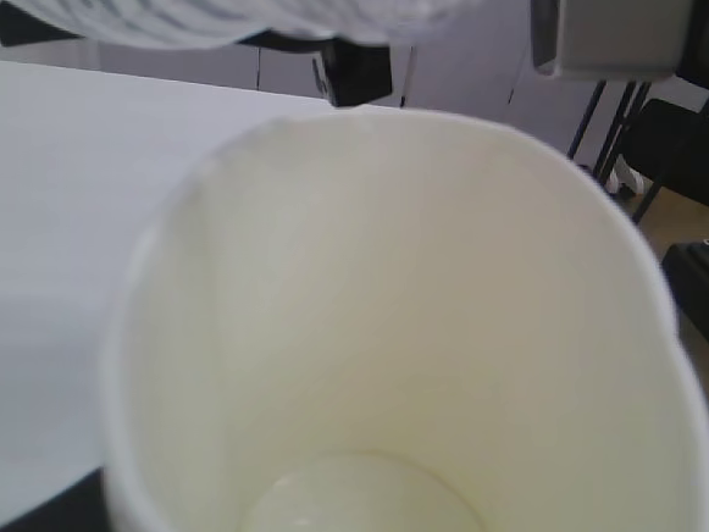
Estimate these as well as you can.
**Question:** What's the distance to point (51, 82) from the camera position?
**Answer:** 43.0 cm

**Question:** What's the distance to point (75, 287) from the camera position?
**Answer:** 27.3 cm

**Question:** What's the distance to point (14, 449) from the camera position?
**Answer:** 20.8 cm

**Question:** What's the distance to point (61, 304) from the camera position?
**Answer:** 26.4 cm

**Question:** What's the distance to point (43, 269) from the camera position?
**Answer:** 28.0 cm

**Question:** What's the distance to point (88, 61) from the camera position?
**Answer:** 134.9 cm

